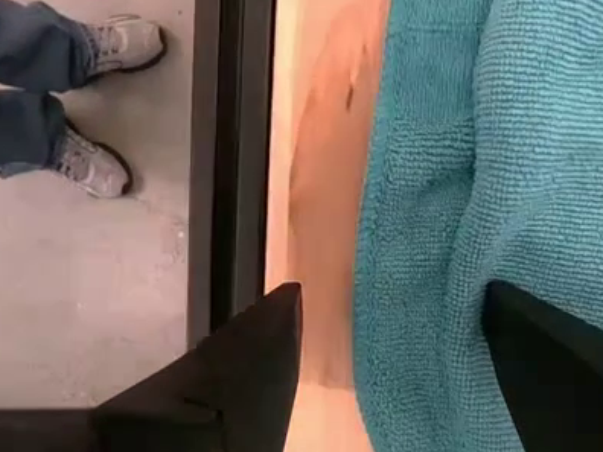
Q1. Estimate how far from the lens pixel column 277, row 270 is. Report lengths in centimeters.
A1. about 11.7 cm

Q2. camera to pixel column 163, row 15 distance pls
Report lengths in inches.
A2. about 36.8 in

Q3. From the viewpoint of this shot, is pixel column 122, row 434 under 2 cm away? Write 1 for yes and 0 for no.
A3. 0

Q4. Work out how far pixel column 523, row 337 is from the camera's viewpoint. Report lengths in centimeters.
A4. about 8.4 cm

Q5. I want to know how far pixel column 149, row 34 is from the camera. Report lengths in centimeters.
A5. about 89.2 cm

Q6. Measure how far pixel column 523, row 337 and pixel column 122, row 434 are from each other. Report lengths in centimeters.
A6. about 7.0 cm

